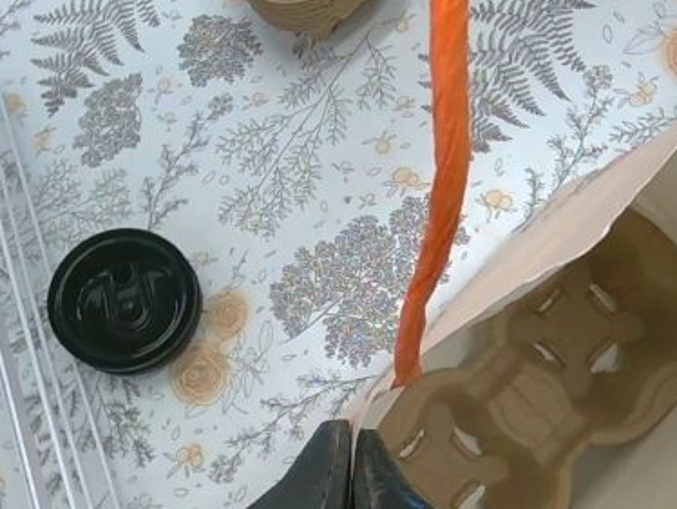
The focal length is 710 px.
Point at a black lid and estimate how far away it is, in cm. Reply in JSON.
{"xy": [123, 290], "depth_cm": 44.5}
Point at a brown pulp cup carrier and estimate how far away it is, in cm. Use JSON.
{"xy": [585, 363], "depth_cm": 37.7}
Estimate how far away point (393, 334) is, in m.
0.428
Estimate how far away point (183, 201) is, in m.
0.475
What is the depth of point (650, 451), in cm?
35.8
